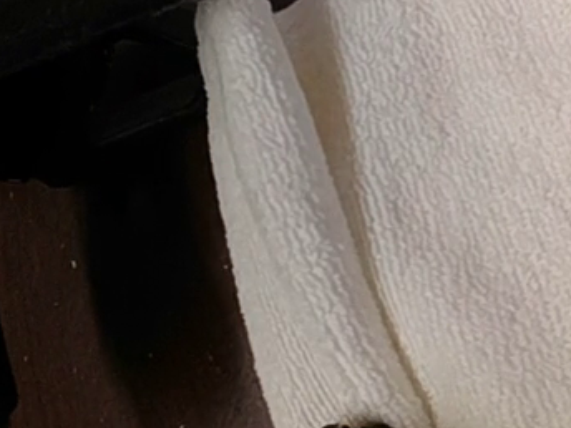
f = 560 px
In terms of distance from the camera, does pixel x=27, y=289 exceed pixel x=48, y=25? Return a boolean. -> True
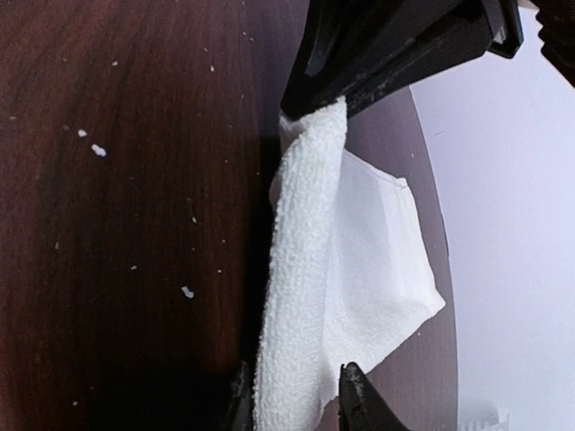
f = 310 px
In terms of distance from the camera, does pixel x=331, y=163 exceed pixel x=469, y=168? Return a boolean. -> False
